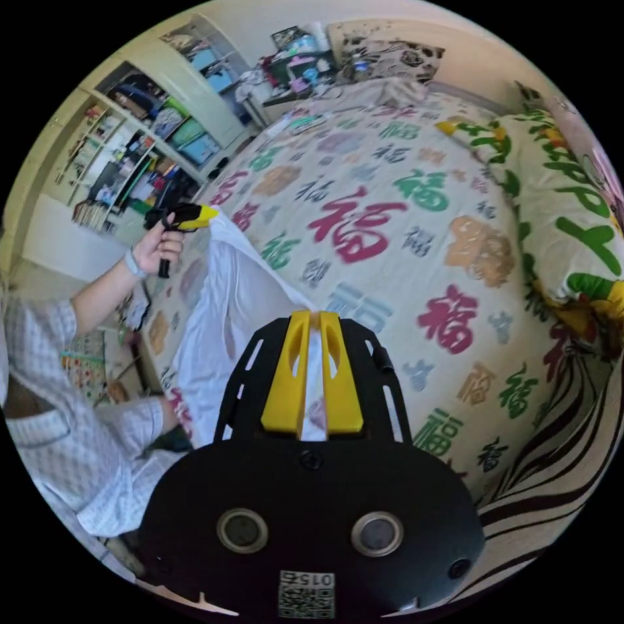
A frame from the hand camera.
Could you estimate how far the spot at (186,380) is from the camera? Reply in plain English. -> It's roughly 53.9 cm from the lens.
Could you tell me how far apart the spot at (471,336) and the spot at (404,326) really are? Reply in plain English. -> It's about 15.3 cm.
Which of the spot at (363,298) and the spot at (274,169) is at the greater distance from the camera? Reply in plain English. -> The spot at (274,169), it's more distant.
Depth comparison between the spot at (165,295) and the spot at (404,326): which is farther? Reply in plain English. -> It's the spot at (165,295).
Estimate depth: the spot at (404,344). Reply in plain English. -> 34.4 cm or so.
